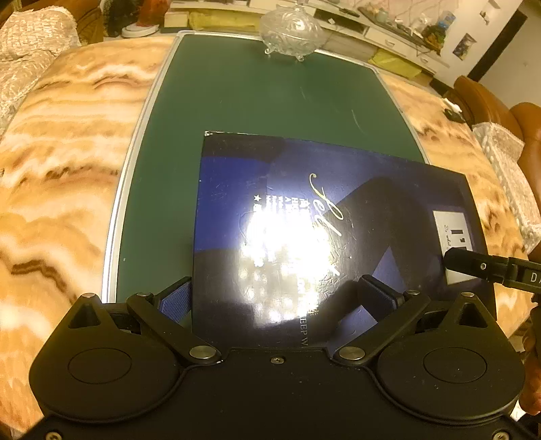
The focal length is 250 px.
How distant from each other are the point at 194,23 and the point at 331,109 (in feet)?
5.210

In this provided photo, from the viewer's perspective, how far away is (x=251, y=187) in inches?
5.85

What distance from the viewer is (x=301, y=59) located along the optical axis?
0.525 m

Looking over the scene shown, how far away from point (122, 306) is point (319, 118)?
43.3 centimetres

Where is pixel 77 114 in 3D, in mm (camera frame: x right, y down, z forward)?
(-358, -186, 321)

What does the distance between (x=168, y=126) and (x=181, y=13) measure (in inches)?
62.30

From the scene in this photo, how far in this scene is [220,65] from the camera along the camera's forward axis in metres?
0.442

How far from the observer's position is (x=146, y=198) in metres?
0.282

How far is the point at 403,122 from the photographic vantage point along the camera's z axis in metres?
0.525

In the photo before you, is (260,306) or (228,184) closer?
(260,306)

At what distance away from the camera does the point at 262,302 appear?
0.414 feet

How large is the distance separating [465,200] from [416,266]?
0.108 meters

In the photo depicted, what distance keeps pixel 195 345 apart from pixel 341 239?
0.109 metres

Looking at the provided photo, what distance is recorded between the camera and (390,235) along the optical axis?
15.9 centimetres

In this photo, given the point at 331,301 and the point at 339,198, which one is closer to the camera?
the point at 331,301

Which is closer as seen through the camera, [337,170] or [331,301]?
[331,301]

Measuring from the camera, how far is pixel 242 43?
20.02 inches

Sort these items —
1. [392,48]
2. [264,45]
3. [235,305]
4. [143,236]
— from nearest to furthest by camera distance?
[235,305]
[143,236]
[264,45]
[392,48]

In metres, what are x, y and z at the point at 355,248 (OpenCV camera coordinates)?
(0.048, 0.018, 0.149)

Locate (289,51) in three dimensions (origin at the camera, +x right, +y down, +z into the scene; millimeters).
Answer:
(29, -374, 479)

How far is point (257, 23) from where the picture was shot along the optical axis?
4.631 ft

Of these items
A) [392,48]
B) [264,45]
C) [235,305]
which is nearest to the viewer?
[235,305]

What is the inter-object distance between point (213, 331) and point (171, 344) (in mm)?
58
